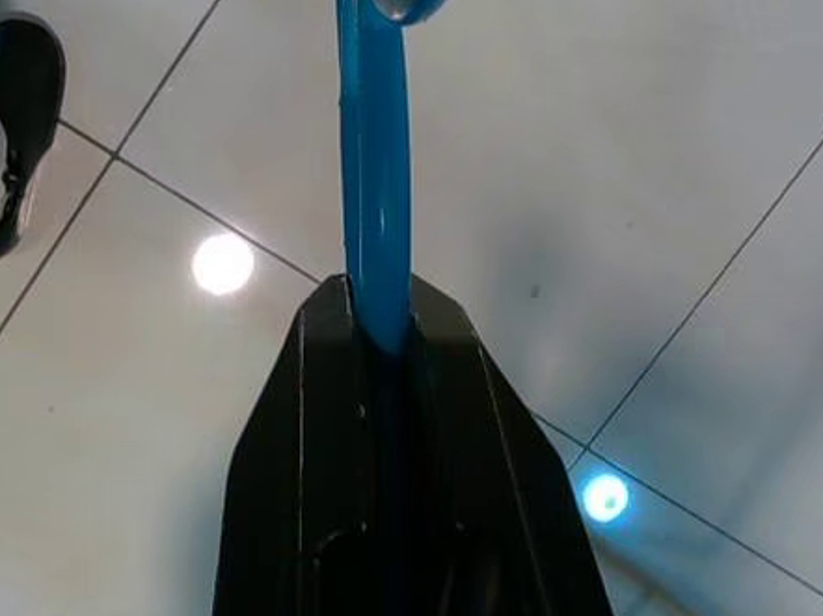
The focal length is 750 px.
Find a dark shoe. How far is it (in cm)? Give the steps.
Pixel: (19, 67)
Opposite edges: (17, 17), (17, 241)
Apparent size = 241 - 17 = 224 px
Physical size ≈ 17.9 cm
Depth = focal length · physical size / apparent size = 750 · 17.9 / 224 = 59.9 cm
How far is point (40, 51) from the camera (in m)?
0.580
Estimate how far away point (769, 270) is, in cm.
78.9
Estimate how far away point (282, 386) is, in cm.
7.8
